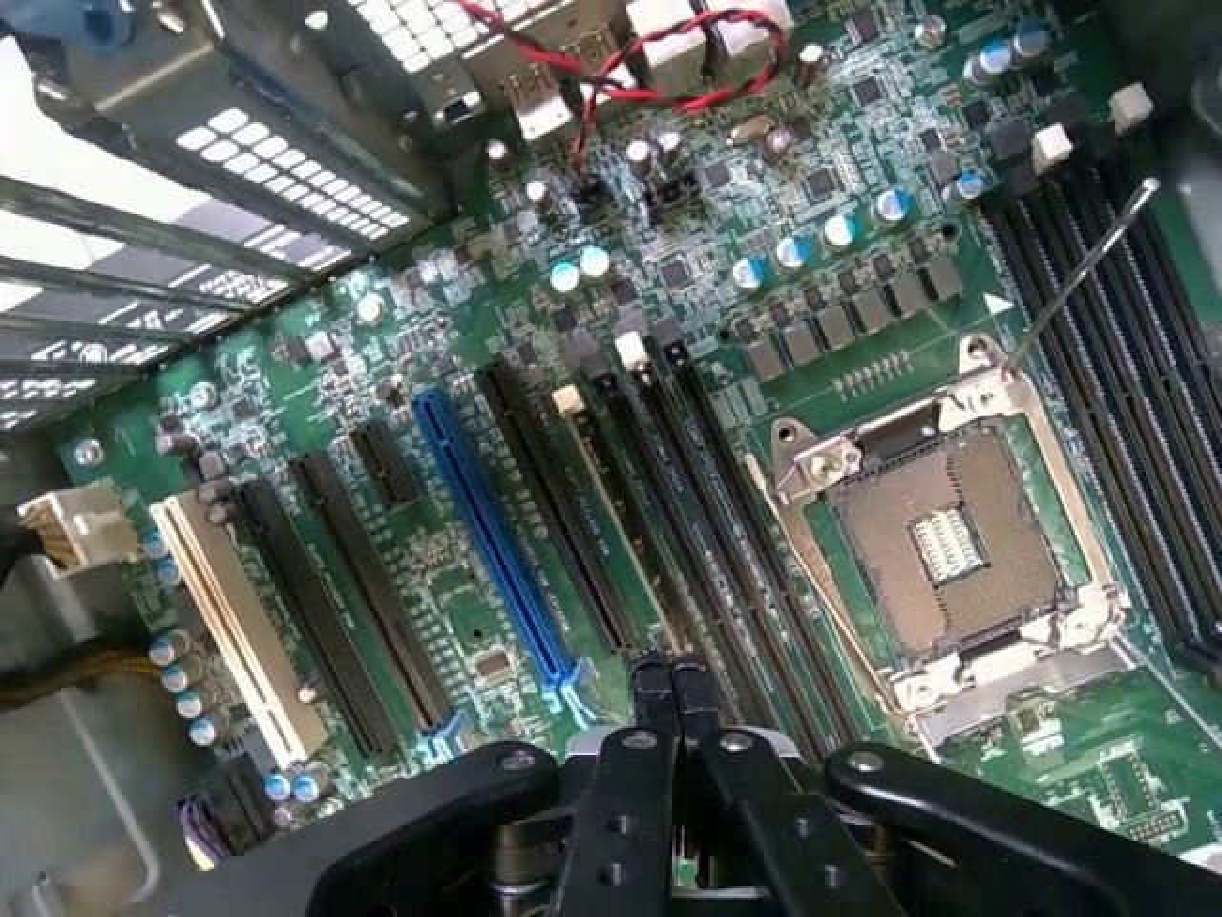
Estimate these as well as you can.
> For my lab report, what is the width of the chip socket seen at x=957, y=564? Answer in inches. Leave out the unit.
1.9
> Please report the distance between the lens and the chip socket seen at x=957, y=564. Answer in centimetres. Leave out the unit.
21.1
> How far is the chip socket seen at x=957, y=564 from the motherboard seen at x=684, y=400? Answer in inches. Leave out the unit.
3.5
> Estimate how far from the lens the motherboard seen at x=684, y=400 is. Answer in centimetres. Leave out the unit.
21.2
